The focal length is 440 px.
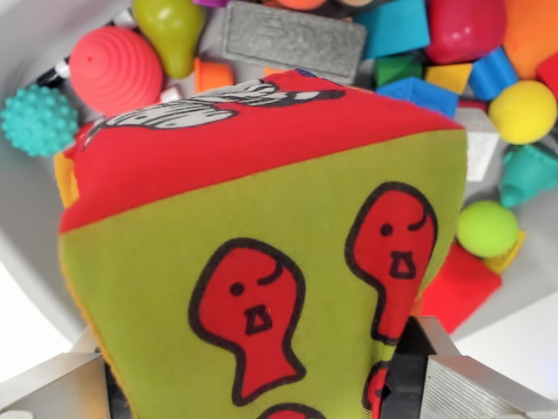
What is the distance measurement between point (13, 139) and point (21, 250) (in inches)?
4.37

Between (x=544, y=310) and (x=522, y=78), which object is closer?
(x=522, y=78)

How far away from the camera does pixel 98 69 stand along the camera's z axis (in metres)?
0.387

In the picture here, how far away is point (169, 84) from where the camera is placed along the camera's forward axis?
466mm

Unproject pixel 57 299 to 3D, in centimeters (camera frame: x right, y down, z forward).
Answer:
(-21.6, 8.4, 42.2)

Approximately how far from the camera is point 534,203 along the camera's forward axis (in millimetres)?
489

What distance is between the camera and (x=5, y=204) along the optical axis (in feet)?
1.371

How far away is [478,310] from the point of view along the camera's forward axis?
483 mm

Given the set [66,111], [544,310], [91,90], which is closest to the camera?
[91,90]

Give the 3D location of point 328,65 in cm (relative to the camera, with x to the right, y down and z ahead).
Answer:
(3.8, -13.1, 40.0)

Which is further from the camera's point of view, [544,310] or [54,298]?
[544,310]

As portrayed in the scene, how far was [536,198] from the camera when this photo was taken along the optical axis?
0.488 m

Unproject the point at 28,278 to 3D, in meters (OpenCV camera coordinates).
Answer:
(-0.238, 0.062, 0.411)

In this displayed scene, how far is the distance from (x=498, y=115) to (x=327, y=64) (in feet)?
0.591

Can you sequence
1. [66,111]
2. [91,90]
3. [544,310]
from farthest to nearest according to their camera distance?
[544,310]
[66,111]
[91,90]

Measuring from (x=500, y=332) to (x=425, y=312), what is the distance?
0.152 meters

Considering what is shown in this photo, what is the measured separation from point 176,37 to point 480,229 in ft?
1.171

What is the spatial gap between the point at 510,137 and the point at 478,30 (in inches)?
4.44

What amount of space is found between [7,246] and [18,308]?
171 mm

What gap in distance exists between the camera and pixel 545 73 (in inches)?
17.09

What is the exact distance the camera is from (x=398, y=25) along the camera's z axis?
0.407 m

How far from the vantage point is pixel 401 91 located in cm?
39.8
